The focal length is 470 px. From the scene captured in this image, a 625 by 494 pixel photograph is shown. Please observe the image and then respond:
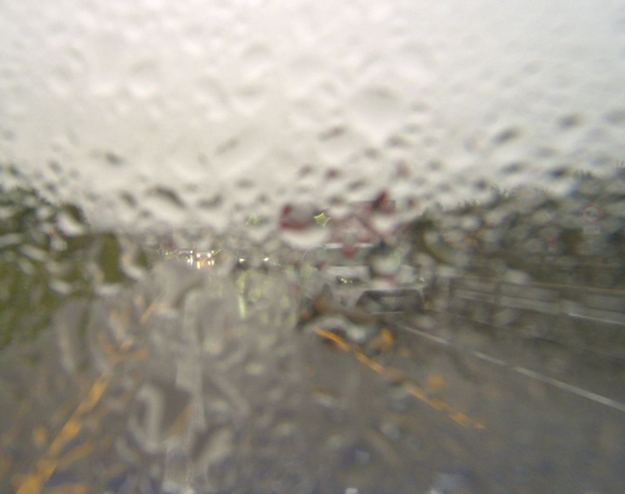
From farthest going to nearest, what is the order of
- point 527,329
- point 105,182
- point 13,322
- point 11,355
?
point 105,182, point 13,322, point 527,329, point 11,355

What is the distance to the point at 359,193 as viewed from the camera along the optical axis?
88.8ft

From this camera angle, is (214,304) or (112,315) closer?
(112,315)

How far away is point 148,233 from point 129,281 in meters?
8.07

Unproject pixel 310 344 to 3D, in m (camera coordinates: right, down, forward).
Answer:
(-0.15, 1.66, 8.24)

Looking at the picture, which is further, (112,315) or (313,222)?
(313,222)

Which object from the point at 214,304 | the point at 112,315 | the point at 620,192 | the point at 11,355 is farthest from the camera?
the point at 620,192

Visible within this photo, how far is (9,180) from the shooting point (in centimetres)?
6307

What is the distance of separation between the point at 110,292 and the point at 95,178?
4.89 metres

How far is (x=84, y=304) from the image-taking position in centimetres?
1300

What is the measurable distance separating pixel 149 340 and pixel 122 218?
346 inches

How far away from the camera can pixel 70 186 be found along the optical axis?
14692 mm

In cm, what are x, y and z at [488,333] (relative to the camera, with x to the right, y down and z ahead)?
(289, 155, 937)

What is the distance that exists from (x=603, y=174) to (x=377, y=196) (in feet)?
111

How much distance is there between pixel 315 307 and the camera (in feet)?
35.1

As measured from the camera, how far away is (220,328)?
9585mm

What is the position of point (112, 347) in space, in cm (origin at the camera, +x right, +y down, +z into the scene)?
(-346, 174, 749)

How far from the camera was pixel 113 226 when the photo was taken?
1527 centimetres

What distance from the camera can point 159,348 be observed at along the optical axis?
7.47m

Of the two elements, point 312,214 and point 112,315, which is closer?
point 112,315

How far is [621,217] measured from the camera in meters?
49.2

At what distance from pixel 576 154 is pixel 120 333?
57.1ft

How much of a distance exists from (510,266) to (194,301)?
44.6 ft
